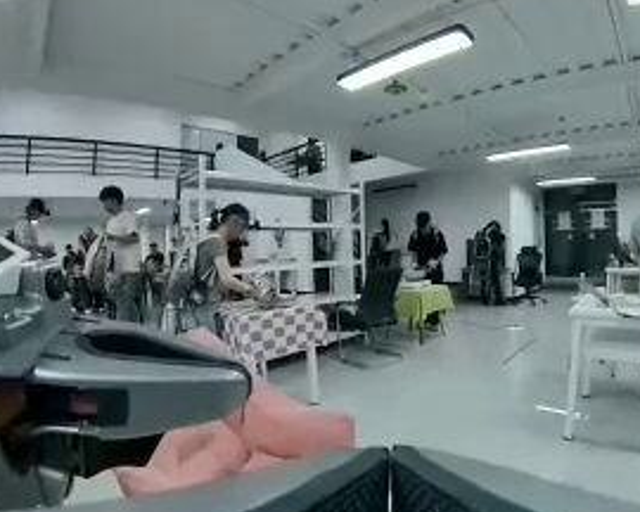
Compute the depth of the point at (247, 72) in camera coordinates. Answer: 3.31 metres
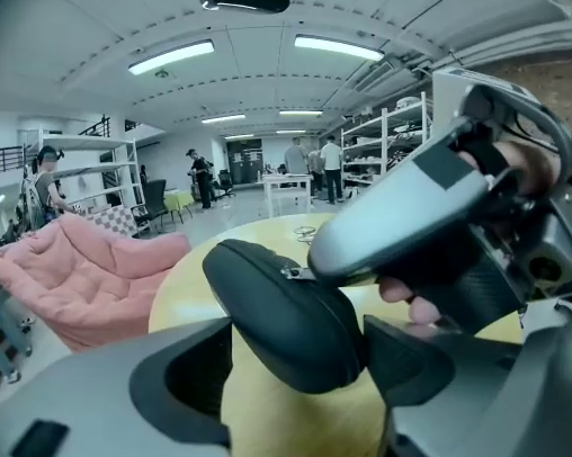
Compute the depth of the point at (305, 361) in camera coordinates. Answer: 0.07 metres
